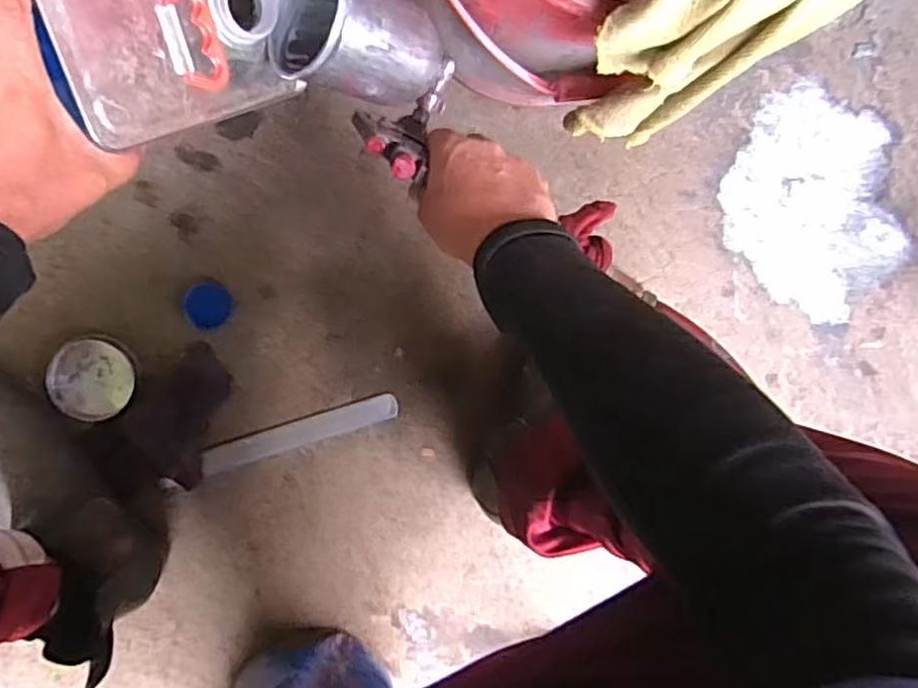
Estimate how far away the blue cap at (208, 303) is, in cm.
62.7
